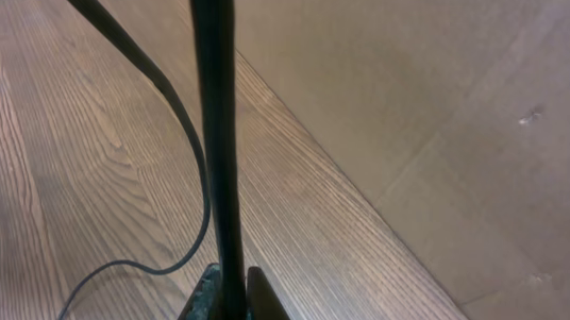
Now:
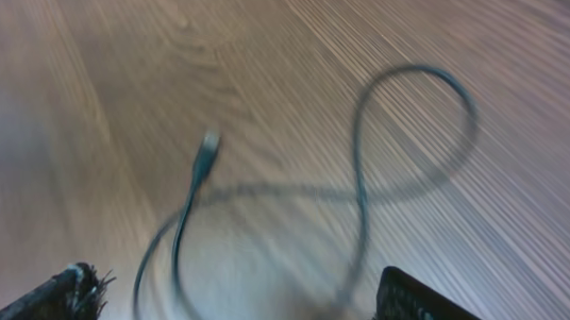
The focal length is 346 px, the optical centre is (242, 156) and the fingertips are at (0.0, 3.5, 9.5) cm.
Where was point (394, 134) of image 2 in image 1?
[248, 245]
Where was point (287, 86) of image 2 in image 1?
[184, 202]
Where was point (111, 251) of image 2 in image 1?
out of view
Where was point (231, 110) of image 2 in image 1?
[142, 213]
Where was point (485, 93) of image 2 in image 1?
[301, 222]
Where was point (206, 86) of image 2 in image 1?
[127, 193]
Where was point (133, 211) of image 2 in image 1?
[51, 286]
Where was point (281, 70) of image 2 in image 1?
[181, 190]
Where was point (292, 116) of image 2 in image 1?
[184, 223]
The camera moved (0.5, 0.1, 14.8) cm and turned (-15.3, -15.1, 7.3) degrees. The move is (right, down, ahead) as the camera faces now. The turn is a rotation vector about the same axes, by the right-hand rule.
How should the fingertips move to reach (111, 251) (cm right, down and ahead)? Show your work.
Same point in image 1: out of view, so can't triangulate
Depth ≈ 29.7 cm
Right of the camera = (x − centre x) × depth / focal length = (111 − 242) × 29.7 / 346 = -11.2 cm
Down from the camera = (y − centre y) × depth / focal length = (251 − 156) × 29.7 / 346 = 8.2 cm
Offset = (right, down, depth) − fingertips = (-11.2, 8.2, 29.7) − (0.0, 3.5, 9.5) = (-11.2, 4.7, 20.2) cm
Between the fingers? no
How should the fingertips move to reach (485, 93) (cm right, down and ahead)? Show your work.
Same point in image 1: (301, 222)
Lens distortion: small
With the camera's turn undone = (301, 222) rotated by (15.3, 15.1, -7.3) degrees = (403, 115)
Disparity in x = 403 − 485 = -82 px
Pixels from centre = 403 − 242 = 161 px
Depth = (focal length × move right − pixels from centre × move ahead) / disparity = (346 × 0.5 − 161 × 14.8) / (-82) = (173 − 2382.8) / (-82) = -2209.8 / (-82) = 26.9 cm
Right of the camera ≈ 19.1 cm
Down from the camera ≈ -5.0 cm
Offset = (right, down, depth) − fingertips = (19.1, -5.0, 26.9) − (0.0, 3.5, 9.5) = (19.1, -8.5, 17.4) cm
Between the fingers? no
